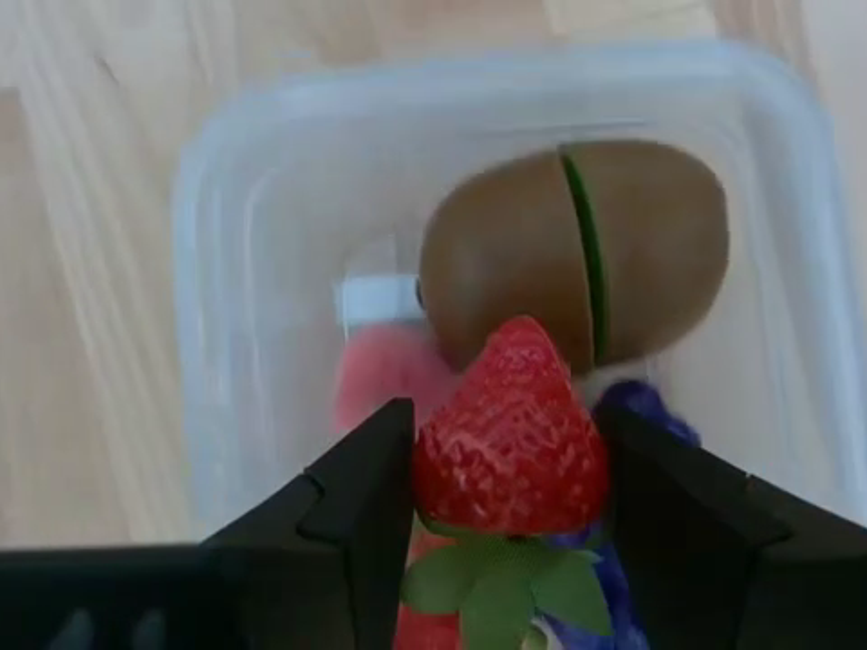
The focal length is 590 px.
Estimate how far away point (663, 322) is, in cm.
12.0
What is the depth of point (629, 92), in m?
0.159
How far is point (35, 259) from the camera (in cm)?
14.9
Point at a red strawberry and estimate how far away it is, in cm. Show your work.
Location: (510, 463)
Opposite edges: (425, 425), (593, 425)
Span in the image = 593 − 425 = 168 px
Real span ≈ 2.6 cm
Distance from the camera = focal length × real span / span in the image = 590 × 2.6 / 168 = 9.1 cm
